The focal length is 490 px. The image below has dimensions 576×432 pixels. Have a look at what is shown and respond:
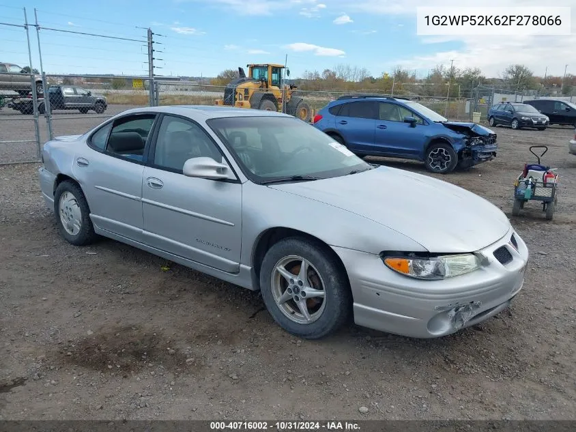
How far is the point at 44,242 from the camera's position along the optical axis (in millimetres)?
5420

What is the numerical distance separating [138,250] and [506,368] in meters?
3.66

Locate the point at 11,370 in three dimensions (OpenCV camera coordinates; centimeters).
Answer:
(-171, 95, 303)

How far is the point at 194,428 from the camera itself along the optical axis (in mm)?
2576

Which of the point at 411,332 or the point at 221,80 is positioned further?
the point at 221,80

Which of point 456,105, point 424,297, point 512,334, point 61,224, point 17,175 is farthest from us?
point 456,105

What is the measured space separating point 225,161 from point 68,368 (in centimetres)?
179

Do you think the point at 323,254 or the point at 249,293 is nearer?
the point at 323,254

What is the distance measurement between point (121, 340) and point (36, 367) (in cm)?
54

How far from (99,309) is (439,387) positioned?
2587mm

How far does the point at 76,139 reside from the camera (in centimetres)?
536

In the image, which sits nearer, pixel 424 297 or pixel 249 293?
pixel 424 297

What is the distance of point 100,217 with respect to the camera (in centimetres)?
479

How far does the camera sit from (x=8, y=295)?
4.10 meters

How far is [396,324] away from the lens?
3025 mm

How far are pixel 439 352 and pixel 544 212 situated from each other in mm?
4702

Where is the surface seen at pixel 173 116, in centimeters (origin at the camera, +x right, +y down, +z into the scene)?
(-102, -88, 434)

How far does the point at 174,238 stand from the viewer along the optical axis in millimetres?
4071

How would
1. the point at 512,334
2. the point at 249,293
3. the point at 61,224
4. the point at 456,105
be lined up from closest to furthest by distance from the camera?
the point at 512,334, the point at 249,293, the point at 61,224, the point at 456,105

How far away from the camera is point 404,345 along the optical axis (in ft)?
11.2

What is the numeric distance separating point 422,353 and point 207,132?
2349 mm

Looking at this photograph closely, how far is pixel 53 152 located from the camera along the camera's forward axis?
5.35 meters

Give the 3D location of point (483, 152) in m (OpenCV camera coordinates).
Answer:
(4.39, -1.43, 11.03)
